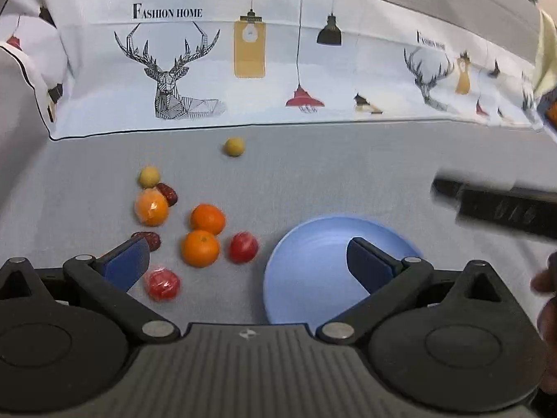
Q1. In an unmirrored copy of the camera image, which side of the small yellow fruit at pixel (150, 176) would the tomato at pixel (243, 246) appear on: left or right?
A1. Right.

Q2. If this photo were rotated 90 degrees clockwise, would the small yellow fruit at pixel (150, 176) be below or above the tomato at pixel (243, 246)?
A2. Above.

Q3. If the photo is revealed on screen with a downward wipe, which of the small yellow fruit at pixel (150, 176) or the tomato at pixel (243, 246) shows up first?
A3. The small yellow fruit.

